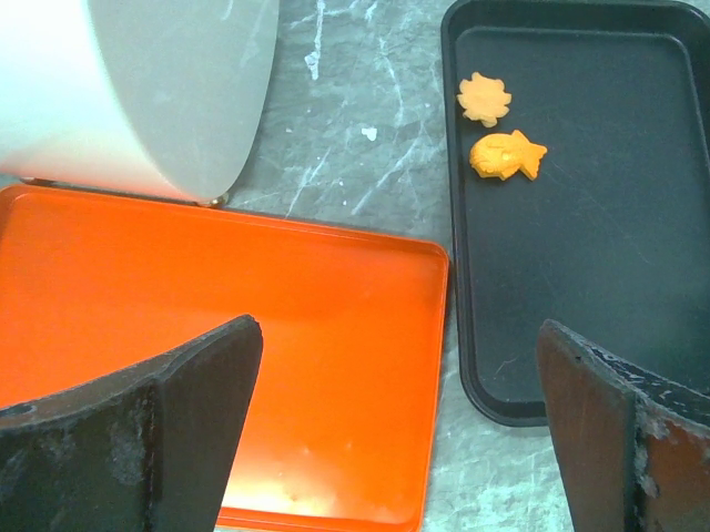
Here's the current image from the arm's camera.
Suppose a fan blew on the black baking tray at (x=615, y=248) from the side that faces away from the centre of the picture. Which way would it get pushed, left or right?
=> Left
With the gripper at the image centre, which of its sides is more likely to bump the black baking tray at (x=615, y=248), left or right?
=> Right
